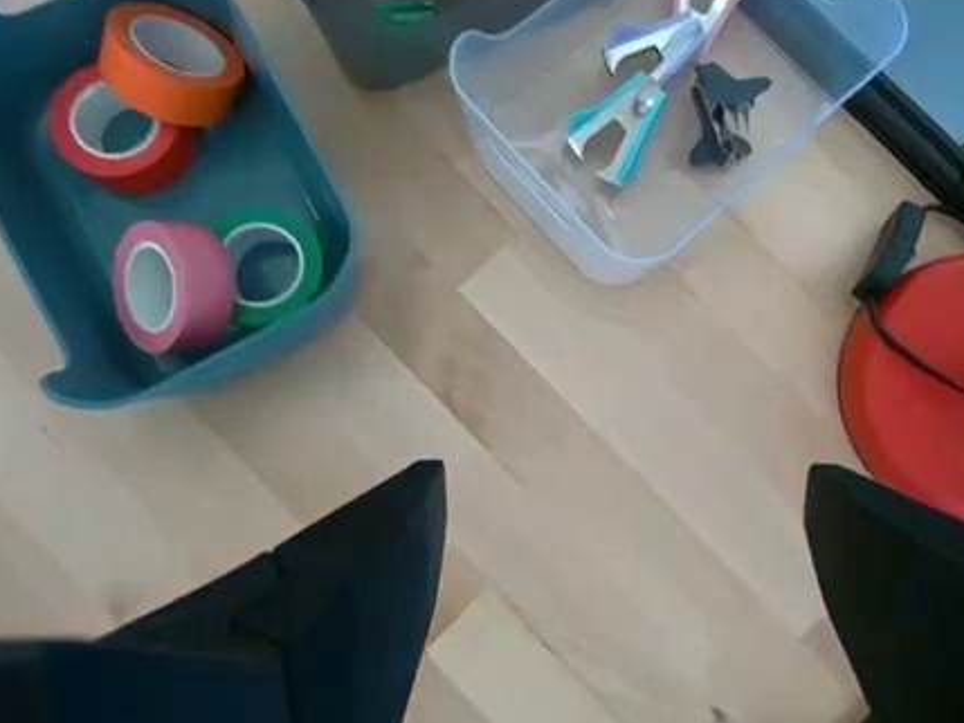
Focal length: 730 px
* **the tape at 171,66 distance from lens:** 36 centimeters.
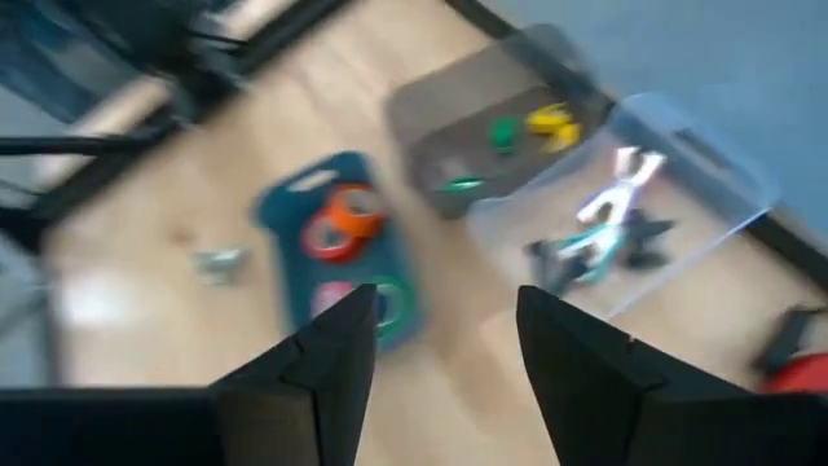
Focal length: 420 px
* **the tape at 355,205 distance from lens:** 45 centimeters.
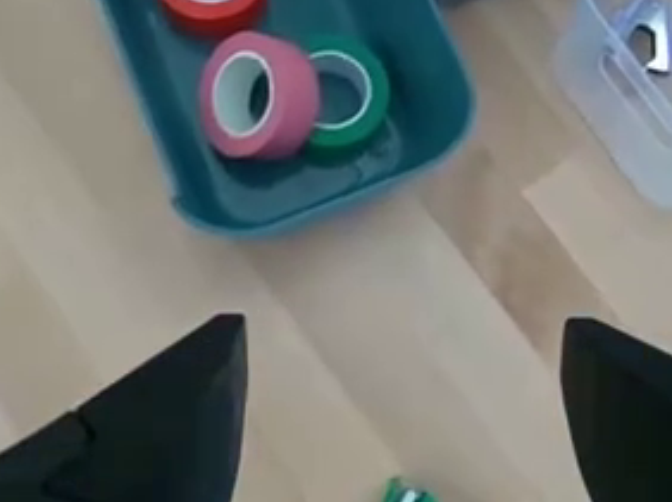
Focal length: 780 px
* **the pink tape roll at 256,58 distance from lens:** 38 centimeters.
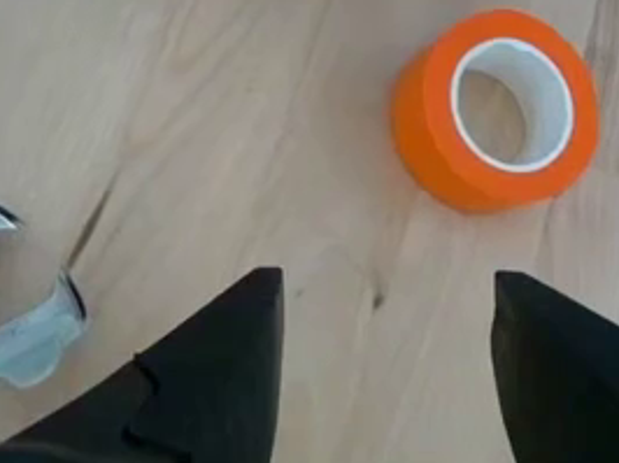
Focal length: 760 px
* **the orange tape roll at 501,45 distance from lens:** 23 centimeters.
